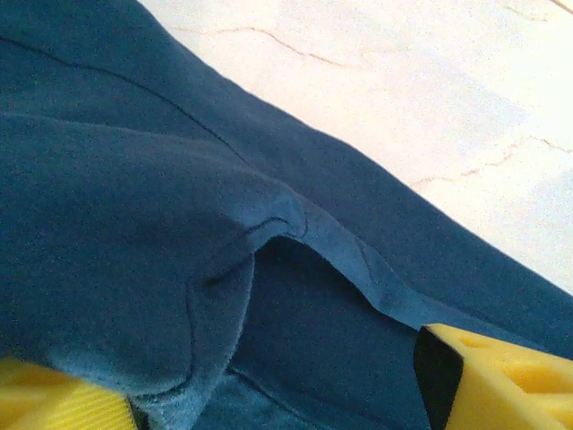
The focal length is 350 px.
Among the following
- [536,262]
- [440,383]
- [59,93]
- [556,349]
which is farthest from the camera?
[536,262]

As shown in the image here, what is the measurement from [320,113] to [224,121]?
0.248ft

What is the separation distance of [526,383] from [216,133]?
15.4 centimetres

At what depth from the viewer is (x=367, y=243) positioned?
0.634 ft

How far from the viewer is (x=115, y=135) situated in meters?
0.128

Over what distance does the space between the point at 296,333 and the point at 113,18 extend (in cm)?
18.2

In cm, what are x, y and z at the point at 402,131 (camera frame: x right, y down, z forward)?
(8.3, -5.9, 24.9)

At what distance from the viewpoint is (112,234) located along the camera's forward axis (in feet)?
0.314

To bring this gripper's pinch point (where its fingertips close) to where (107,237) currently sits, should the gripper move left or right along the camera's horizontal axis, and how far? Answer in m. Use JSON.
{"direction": "left", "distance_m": 0.049}

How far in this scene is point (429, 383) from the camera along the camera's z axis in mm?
86

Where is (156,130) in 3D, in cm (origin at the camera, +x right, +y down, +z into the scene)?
(-5.8, -3.9, 16.0)

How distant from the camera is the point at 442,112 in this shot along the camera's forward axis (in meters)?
0.270

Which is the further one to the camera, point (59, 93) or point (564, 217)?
point (564, 217)

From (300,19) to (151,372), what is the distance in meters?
0.263

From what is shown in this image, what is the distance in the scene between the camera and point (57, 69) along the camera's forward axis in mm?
166

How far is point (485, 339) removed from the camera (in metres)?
0.081

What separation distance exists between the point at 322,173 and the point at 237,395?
0.393 feet

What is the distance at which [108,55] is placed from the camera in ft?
0.565

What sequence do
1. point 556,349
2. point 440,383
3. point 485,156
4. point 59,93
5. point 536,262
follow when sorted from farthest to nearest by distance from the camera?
1. point 485,156
2. point 536,262
3. point 556,349
4. point 59,93
5. point 440,383

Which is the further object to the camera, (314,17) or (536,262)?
(314,17)

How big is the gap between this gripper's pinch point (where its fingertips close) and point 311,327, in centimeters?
7.9

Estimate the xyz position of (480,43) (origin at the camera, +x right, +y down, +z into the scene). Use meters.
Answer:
(0.181, -0.159, 0.323)

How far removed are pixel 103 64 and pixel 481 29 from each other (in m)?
0.337

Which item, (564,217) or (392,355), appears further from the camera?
(564,217)

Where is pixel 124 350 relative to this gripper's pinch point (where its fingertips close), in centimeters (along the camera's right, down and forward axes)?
(-3.6, -0.4, -1.9)

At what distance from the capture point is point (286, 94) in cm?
23.0

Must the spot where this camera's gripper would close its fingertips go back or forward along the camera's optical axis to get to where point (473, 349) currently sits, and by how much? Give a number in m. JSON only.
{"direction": "back", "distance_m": 0.018}
